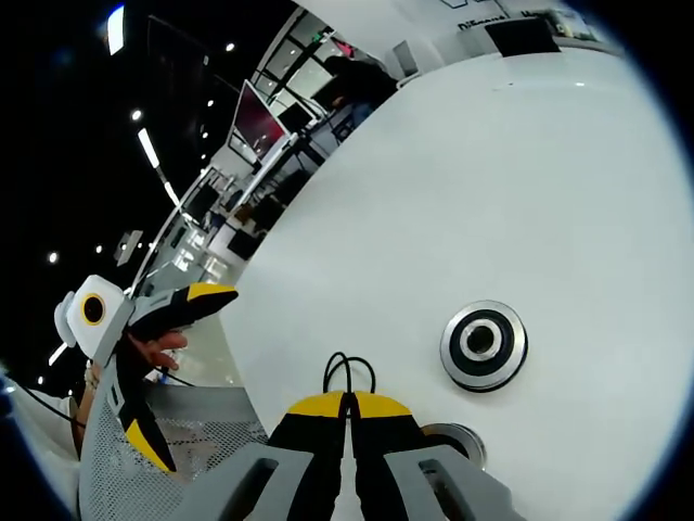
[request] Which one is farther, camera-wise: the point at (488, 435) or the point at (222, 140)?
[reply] point at (222, 140)
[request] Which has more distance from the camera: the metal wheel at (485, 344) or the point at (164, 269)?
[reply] point at (164, 269)
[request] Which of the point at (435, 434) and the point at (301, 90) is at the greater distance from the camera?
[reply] point at (301, 90)
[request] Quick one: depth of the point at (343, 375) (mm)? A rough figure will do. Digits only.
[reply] 151
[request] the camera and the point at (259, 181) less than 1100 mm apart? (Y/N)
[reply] Y
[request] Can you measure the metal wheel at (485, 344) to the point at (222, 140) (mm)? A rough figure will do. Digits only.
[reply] 6024
